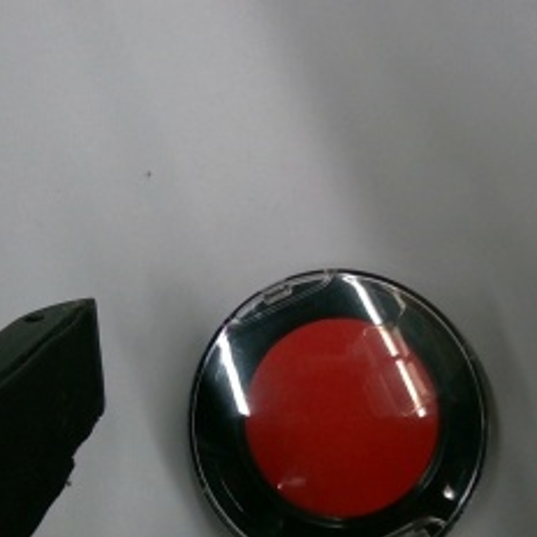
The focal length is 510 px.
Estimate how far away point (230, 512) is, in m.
0.104
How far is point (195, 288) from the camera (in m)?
0.119
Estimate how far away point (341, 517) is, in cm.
10.3
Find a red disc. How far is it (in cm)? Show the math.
Pixel: (341, 422)
Edges: (342, 320), (342, 517)
Apparent size = 517 − 320 = 197 px
Real size ≈ 4.0 cm
Distance from the camera = focal length × real size / apparent size = 510 × 4.0 / 197 = 10.4 cm
